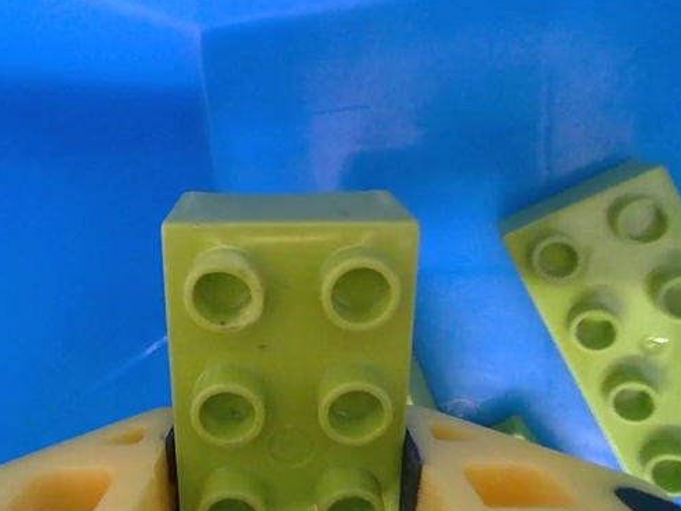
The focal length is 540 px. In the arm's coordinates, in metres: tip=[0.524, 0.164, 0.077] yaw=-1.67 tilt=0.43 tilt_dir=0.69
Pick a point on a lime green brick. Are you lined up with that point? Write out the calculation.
Lime green brick: at (292, 352)
Where the gripper would land: (286, 434)
Error right in the picture ≈ 0.006 m
Error up in the picture ≈ 0.022 m
Picture right, in the arm's axes = (cos(yaw), sin(yaw)) = (cos(-1.67), sin(-1.67)) = (-0.099, -0.995)
Picture up, in the arm's axes = (-sin(yaw), cos(yaw)) = (0.995, -0.099)
Move = error right * picture right + error up * picture up = 0.006 * (-0.099, -0.995) + 0.022 * (0.995, -0.099) = (0.021, -0.008) m
Goal = tip + move = (0.524, 0.164) + (0.021, -0.008) = (0.545, 0.156) m
Distance to move = sqrt(0.021^2 + (-0.008)^2) = 0.022 m
Lined up (within 0.02 m)? 0.022 >= 0.02, so no
